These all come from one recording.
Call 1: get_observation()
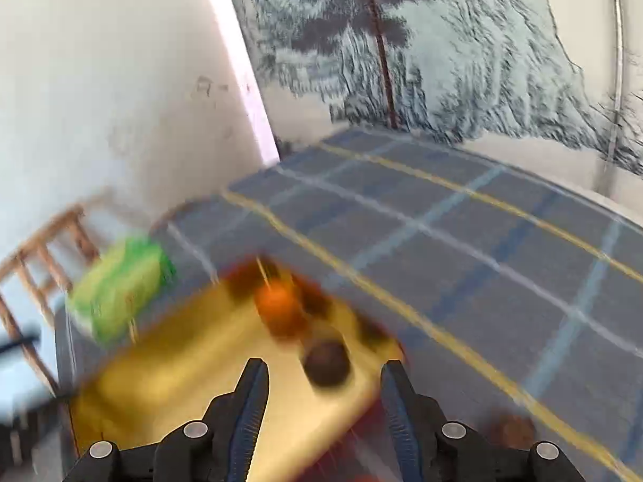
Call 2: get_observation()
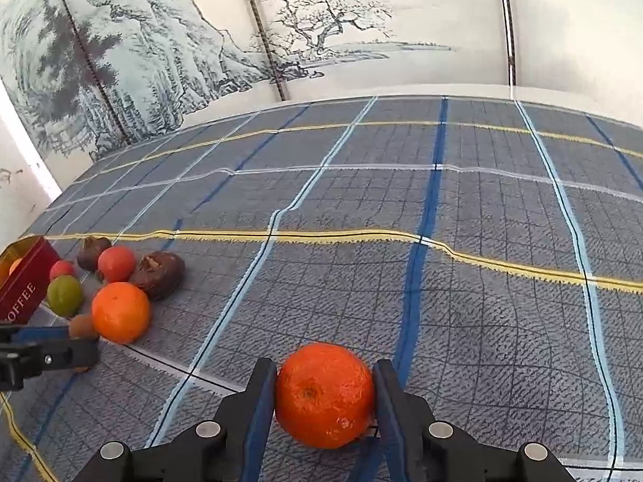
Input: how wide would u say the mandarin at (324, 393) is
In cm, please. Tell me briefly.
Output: roughly 3.3 cm
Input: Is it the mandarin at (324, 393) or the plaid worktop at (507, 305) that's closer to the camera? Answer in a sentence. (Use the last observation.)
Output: The mandarin is closer.
